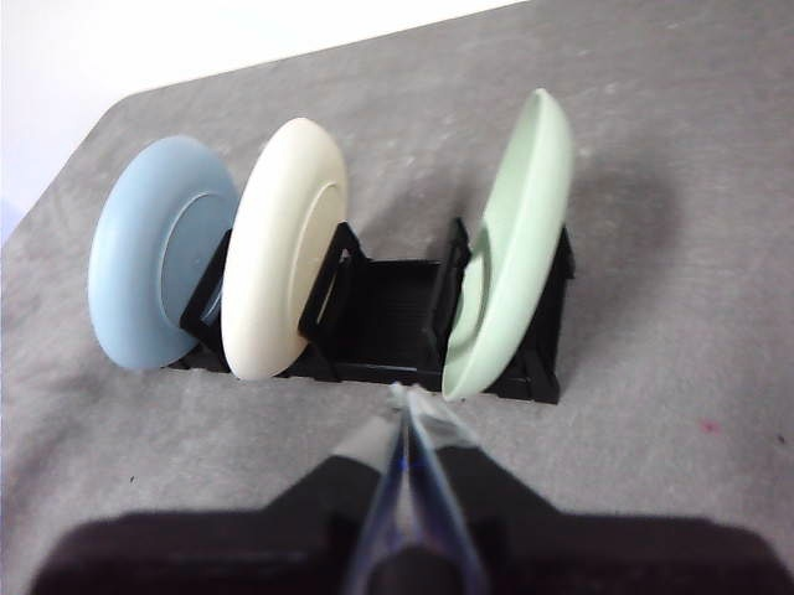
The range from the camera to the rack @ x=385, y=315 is 19 in.
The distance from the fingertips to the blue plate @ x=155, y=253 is 13 in.
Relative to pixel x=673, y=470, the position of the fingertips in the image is higher.
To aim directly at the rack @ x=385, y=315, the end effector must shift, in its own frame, down.
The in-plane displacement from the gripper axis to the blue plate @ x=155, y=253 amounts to 7 in left and 2 in down.
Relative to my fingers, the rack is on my left.
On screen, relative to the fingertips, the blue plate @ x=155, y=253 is higher.
